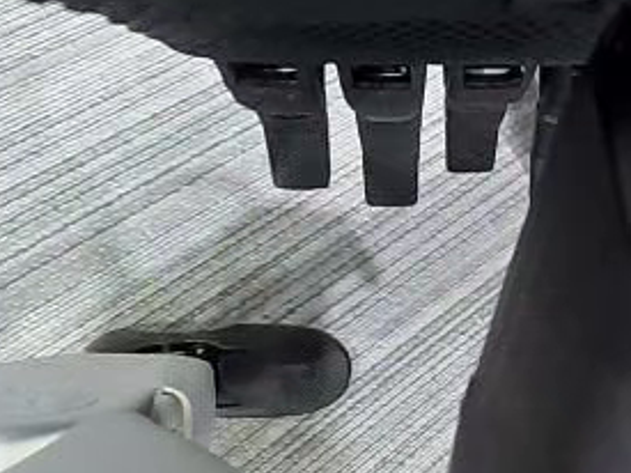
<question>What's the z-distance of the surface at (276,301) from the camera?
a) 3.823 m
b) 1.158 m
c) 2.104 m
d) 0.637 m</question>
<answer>d</answer>
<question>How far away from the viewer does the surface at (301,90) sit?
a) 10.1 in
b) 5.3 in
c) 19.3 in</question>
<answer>b</answer>
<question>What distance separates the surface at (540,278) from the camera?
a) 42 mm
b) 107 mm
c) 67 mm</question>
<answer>c</answer>
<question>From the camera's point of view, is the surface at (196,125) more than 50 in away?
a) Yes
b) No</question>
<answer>b</answer>
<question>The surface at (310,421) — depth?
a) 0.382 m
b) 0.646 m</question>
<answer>b</answer>
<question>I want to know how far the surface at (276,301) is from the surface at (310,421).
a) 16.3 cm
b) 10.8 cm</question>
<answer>b</answer>
